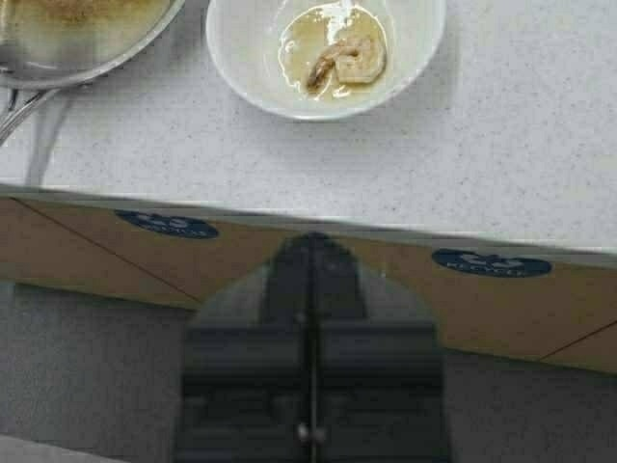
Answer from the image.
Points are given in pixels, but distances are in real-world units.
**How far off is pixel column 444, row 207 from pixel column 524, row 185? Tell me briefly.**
It comes to 2.0 in.

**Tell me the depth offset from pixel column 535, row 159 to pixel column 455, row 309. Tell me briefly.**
By about 13.9 in.

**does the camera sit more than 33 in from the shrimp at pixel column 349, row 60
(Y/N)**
N.

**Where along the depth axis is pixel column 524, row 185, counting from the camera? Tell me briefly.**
I'd say 15.1 in.

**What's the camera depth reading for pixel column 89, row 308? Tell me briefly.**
About 51.5 in.

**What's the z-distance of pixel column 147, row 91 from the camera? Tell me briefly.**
That's 17.1 in.

